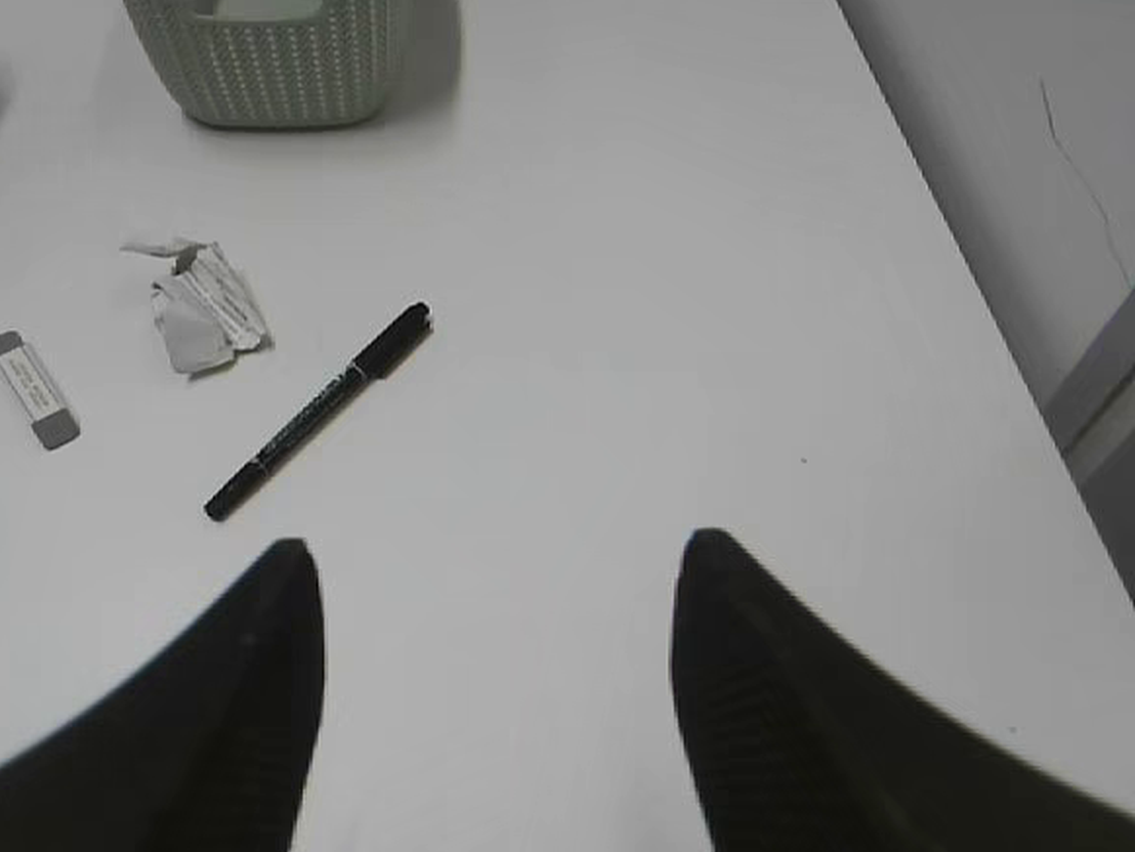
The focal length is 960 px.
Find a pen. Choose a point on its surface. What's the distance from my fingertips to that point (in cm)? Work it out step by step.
Where the fingertips would meet: pixel (504, 610), depth: about 12.1 cm
Pen: pixel (319, 409), depth: about 41.0 cm
Forward = object depth - fingertip depth = 41.0 - 12.1 = 28.9 cm
Right of the fingertips: about -8.2 cm
Down from the fingertips: about -2.5 cm
Total distance = sqrt(forward^2 + right^2 + down^2) = sqrt(28.9^2 + (-8.2)^2 + (-2.5)^2) = 30.1 cm
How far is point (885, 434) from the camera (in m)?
0.417
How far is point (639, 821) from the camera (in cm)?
31.8
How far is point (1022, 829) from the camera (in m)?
0.063
